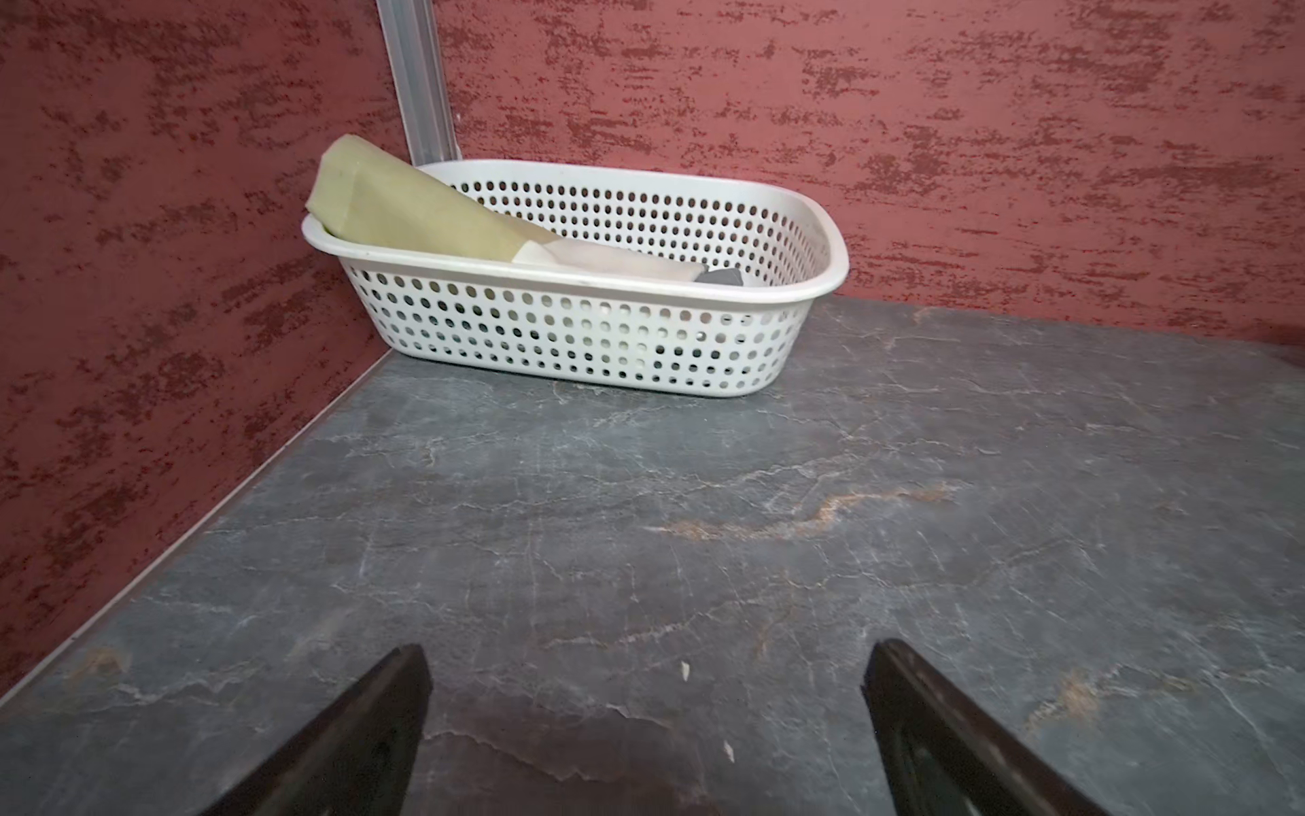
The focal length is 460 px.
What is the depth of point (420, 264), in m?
0.260
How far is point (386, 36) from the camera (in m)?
0.382
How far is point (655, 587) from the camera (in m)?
0.208
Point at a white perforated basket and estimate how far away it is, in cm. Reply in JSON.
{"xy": [686, 338], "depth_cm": 27.2}
